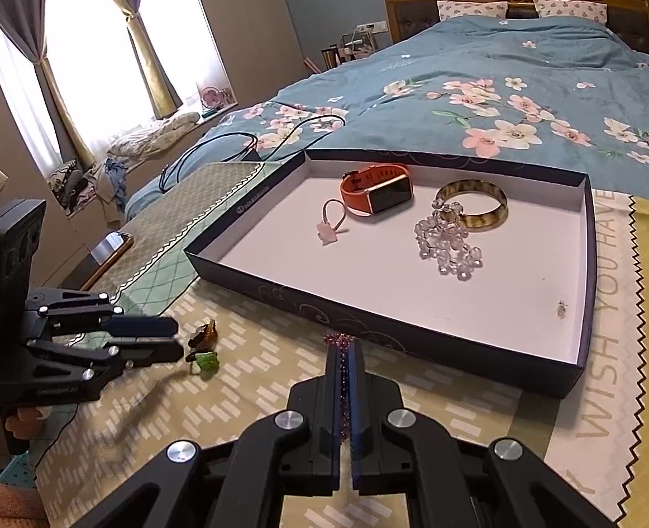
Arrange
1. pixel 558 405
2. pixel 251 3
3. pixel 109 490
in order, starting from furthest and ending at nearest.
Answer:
pixel 251 3 → pixel 109 490 → pixel 558 405

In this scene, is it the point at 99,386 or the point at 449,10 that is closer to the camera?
the point at 99,386

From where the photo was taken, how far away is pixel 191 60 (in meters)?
2.22

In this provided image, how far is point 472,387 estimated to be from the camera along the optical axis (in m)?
0.16

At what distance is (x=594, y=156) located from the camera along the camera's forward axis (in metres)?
0.40

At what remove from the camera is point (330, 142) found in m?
0.61

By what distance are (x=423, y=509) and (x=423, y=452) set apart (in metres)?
0.02

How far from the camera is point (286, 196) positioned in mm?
371

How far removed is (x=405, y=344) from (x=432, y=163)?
19.1 centimetres

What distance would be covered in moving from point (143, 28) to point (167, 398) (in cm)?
273.9

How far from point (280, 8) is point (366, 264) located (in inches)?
118.67

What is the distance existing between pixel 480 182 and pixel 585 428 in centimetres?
22.3

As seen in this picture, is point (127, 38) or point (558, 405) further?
point (127, 38)

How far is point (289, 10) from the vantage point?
2.38 meters

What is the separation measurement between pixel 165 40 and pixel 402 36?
174.8cm

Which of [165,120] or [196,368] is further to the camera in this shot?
[165,120]

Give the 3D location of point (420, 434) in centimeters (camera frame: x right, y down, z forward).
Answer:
(2.2, 4.0, 7.1)

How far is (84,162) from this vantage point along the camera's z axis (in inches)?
72.43

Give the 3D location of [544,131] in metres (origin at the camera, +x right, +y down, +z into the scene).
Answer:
(0.384, -0.236, 0.480)

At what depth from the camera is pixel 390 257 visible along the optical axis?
0.826 feet

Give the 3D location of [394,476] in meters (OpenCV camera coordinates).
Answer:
(0.015, 0.047, 0.064)

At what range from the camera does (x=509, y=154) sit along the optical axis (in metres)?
0.44

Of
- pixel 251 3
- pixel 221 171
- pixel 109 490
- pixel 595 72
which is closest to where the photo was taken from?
pixel 109 490
